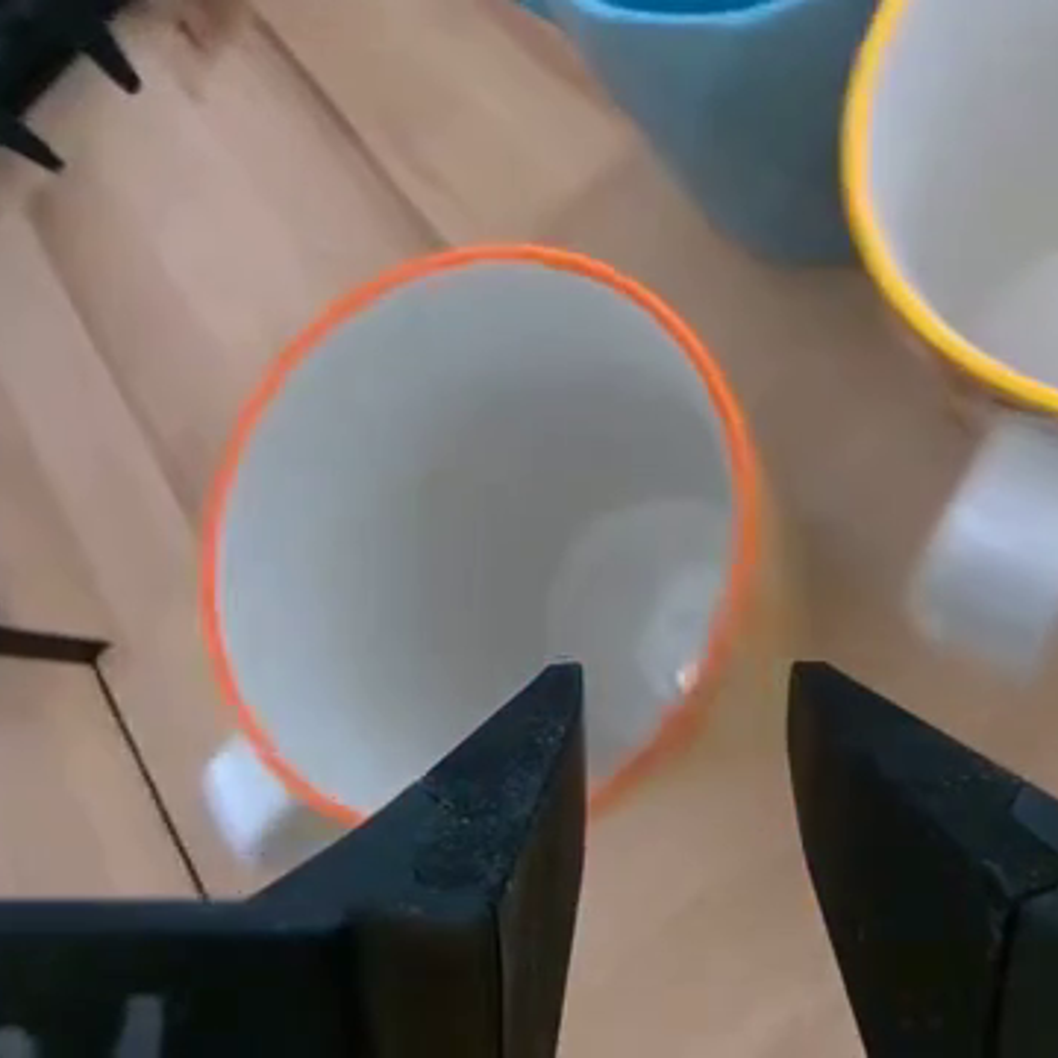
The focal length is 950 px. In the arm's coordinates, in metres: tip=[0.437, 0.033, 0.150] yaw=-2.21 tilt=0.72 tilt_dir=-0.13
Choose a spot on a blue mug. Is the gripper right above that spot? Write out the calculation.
Blue mug: at (721, 72)
Where the gripper would land: (886, 748)
Gap right in the picture ~ -0.002 m
Gap up in the picture ~ 0.105 m
Picture right, in the arm's axes = (cos(yaw), sin(yaw)) = (cos(-2.21), sin(-2.21)) = (-0.597, -0.803)
Picture up, in the arm's axes = (-sin(yaw), cos(yaw)) = (0.803, -0.597)
Move = gap right * picture right + gap up * picture up = -0.002 * (-0.597, -0.803) + 0.105 * (0.803, -0.597) = (0.086, -0.061) m
Target = tip + move = (0.437, 0.033) + (0.086, -0.061) = (0.523, -0.028) m
Distance to move = sqrt(0.086**2 + (-0.061)**2) = 0.105 m
Lined up (within 0.02 m)? 0.105 >= 0.02, so no
